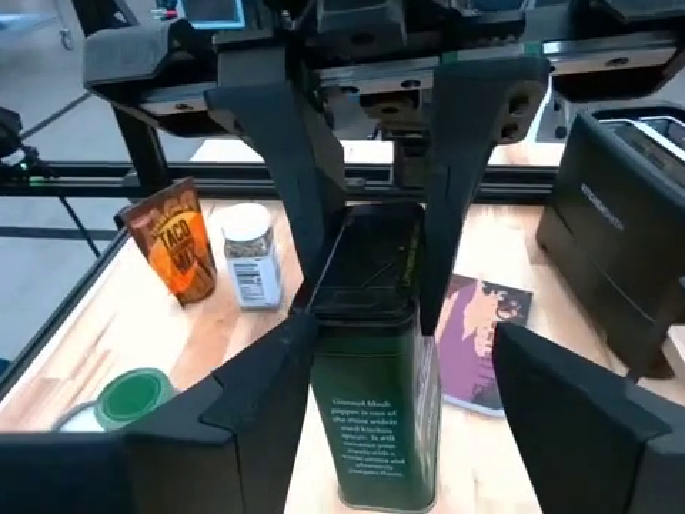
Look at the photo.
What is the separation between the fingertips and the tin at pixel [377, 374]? ~11 mm
